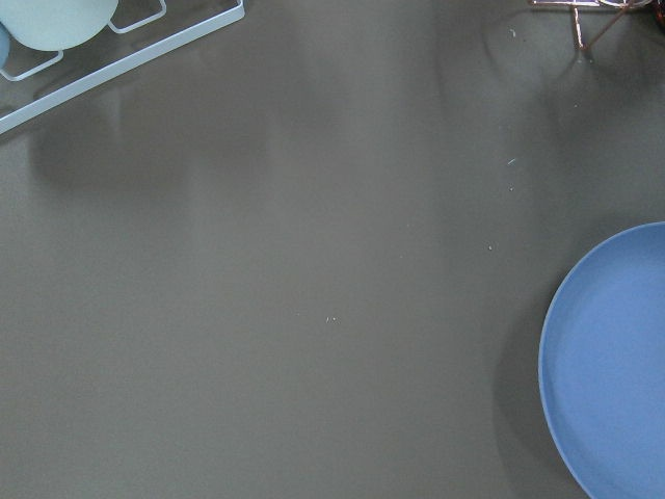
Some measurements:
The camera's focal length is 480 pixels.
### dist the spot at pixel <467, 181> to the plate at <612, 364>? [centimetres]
17.6

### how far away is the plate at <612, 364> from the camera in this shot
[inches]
14.2

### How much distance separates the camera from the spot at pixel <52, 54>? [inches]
15.0

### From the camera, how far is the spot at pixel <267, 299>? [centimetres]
36.0

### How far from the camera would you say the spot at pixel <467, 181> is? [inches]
15.1

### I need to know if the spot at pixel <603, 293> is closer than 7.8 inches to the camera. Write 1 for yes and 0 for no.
0

